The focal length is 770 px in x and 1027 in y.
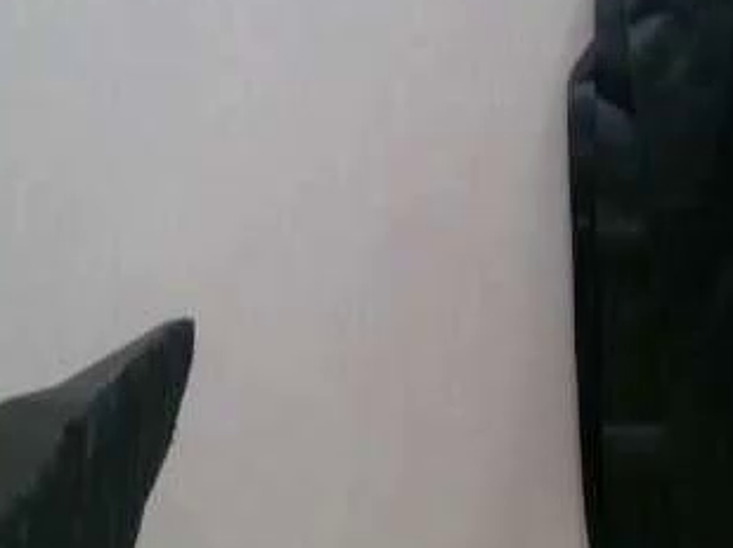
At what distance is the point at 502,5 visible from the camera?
45.1 centimetres

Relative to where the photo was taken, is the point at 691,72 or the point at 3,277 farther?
the point at 3,277

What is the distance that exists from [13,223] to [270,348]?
0.17m

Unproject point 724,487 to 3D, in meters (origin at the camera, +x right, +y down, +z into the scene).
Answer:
(0.205, 0.091, 0.416)

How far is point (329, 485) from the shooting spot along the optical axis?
20.71 inches

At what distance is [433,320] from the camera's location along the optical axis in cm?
49.5

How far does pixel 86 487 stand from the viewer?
0.10 meters

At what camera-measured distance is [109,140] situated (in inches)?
19.07

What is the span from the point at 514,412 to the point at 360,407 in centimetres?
10.3

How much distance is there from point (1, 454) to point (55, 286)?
44.2 cm

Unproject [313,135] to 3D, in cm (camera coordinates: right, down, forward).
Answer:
(-3.1, -6.2, 47.5)

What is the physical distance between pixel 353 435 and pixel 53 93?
24.5 cm

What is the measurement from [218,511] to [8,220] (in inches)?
7.69

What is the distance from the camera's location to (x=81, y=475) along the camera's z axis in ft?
0.31

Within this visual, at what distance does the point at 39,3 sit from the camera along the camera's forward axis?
1.539ft

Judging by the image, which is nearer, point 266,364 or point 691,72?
point 691,72

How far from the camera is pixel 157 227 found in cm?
49.4

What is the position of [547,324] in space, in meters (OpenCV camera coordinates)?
(0.119, 0.026, 0.492)

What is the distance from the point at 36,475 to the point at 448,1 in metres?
0.40

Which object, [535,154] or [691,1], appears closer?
[691,1]

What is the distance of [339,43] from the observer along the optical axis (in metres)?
0.46
